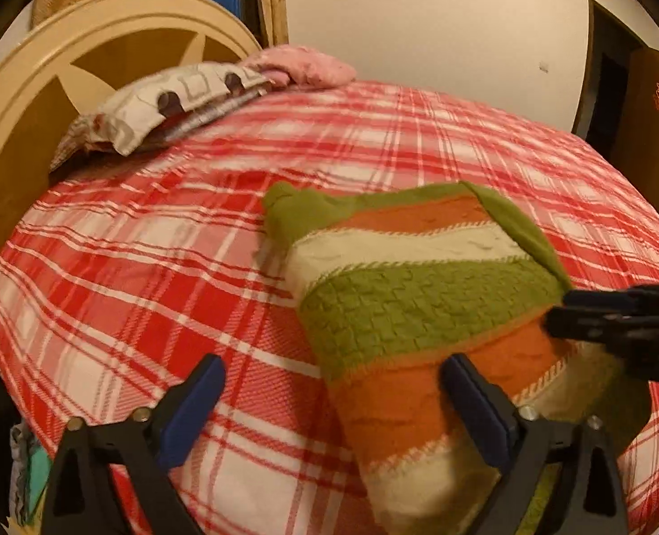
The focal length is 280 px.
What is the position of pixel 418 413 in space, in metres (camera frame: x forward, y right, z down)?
(0.085, 0.032, 0.052)

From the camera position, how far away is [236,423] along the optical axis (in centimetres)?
12.5

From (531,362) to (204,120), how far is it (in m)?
0.693

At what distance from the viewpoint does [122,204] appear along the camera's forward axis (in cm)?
28.1

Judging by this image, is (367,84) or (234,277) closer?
(234,277)

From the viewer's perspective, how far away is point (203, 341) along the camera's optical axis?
15.7 cm

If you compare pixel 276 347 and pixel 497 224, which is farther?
pixel 497 224

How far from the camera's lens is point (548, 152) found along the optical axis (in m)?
0.533

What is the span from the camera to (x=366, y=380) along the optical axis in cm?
9.6

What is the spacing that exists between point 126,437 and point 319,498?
99 millimetres

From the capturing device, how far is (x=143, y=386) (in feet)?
0.448

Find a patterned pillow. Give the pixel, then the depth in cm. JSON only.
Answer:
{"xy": [161, 102], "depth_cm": 36.3}

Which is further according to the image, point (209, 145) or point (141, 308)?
point (209, 145)

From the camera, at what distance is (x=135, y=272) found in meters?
0.197

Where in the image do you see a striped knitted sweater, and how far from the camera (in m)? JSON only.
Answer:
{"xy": [421, 304], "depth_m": 0.122}

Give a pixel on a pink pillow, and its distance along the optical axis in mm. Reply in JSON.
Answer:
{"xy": [305, 64], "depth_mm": 792}

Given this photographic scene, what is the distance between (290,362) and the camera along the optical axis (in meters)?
0.149

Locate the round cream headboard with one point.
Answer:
(49,76)

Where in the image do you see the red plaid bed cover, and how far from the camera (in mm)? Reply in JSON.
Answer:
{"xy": [161, 287], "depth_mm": 186}

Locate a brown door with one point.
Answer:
(654,121)

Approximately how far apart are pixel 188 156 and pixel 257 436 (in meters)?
0.435

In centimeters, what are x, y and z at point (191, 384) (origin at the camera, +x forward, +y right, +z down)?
(8.4, -5.1, 4.2)

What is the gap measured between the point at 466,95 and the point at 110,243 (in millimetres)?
2149
